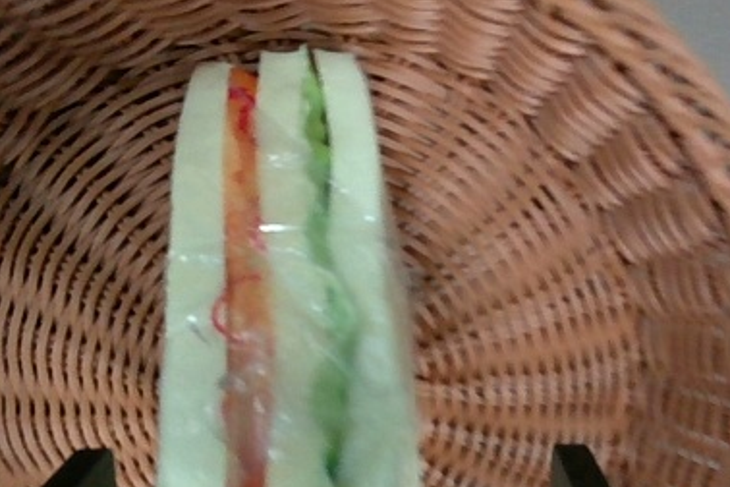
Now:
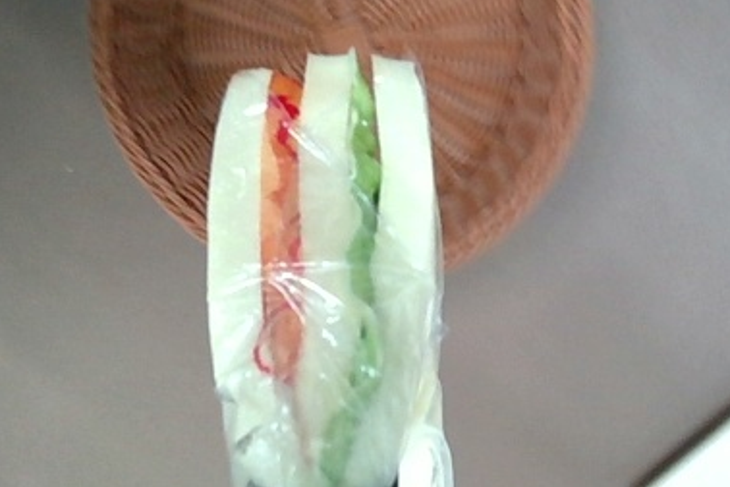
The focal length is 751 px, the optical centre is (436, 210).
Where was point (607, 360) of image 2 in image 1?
out of view
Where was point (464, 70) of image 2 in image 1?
[521, 453]
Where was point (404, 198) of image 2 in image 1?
moved
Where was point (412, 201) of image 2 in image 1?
moved
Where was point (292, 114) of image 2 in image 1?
moved
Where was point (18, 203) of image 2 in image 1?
out of view
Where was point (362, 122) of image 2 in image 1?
moved
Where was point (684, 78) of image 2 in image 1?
out of view
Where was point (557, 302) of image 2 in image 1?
out of view
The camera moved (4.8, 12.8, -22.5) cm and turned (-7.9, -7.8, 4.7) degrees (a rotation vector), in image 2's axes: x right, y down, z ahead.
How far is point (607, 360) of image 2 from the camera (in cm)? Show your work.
Match in image 1: out of view, so can't triangulate
Estimated depth ≈ 53.3 cm
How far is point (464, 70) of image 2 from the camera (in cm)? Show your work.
Match in image 1: (521, 453)
Lens distortion: small
Corrected for the turn = (521, 453) rotated by (7.9, 7.8, -4.7) degrees = (638, 336)
Disparity in y = 336 - 70 = 266 px
Pixels from centre = 336 - 210 = 126 px
Depth = (focal length × move down - pixels from centre × move ahead) / disparity = (751 × 12.8 - 126 × (-22.5)) / 266 = (9612.8 - (-2835)) / 266 = 12447.8 / 266 = 46.8 cm
